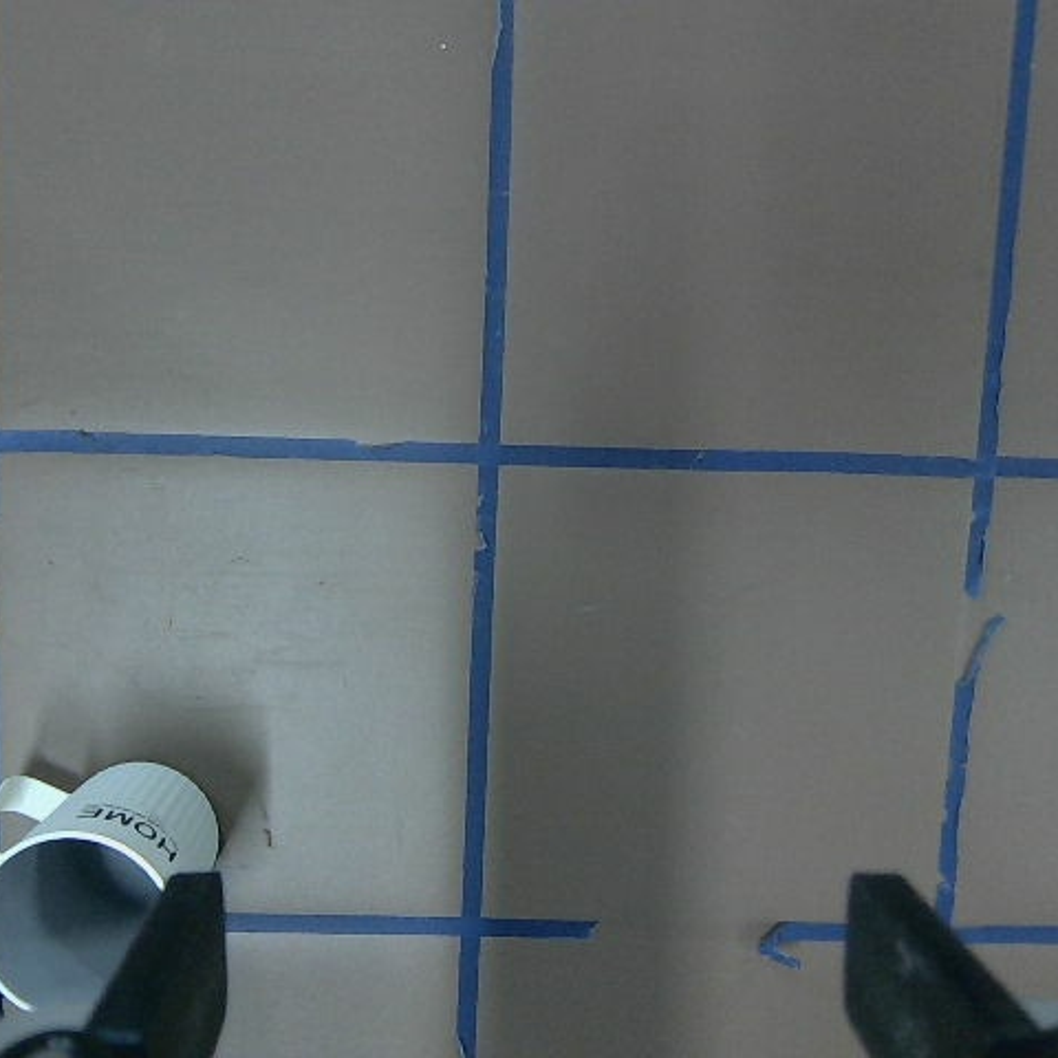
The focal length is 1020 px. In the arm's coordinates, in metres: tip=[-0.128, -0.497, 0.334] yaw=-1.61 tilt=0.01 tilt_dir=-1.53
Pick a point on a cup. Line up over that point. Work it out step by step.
Cup: at (62, 902)
Spot straight below the gripper: (466, 577)
Gap right in the picture: about -0.188 m
Gap up in the picture: about -0.144 m
Picture right, in the arm's axes = (cos(yaw), sin(yaw)) = (cos(-1.61), sin(-1.61)) = (-0.039, -0.999)
Picture up, in the arm's axes = (-sin(yaw), cos(yaw)) = (0.999, -0.039)
Move = gap right * picture right + gap up * picture up = -0.188 * (-0.039, -0.999) + (-0.144) * (0.999, -0.039) = (-0.137, 0.193) m
Goal = tip + move = (-0.128, -0.497) + (-0.137, 0.193) = (-0.265, -0.304) m
Distance to move = sqrt((-0.137)^2 + 0.193^2) = 0.237 m
Lined up already (within 0.02 m)? 0.237 >= 0.02, so no
